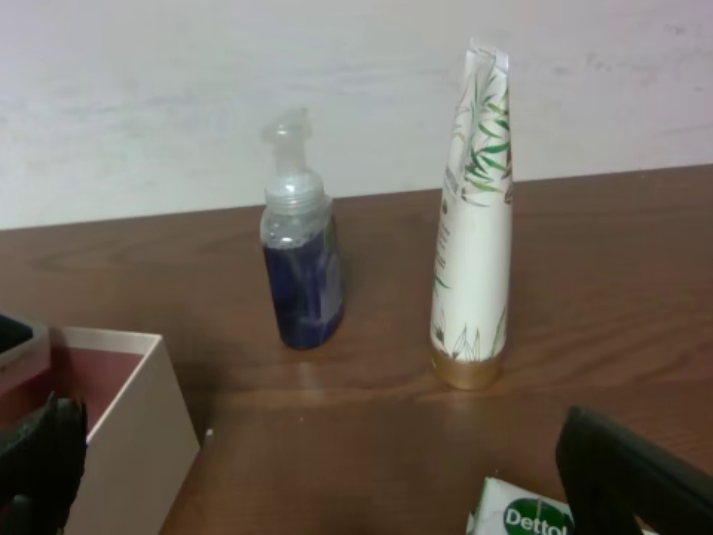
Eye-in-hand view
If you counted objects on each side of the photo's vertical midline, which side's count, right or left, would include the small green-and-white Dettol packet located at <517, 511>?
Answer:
right
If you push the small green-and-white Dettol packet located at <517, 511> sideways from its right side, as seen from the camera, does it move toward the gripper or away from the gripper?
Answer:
toward the gripper
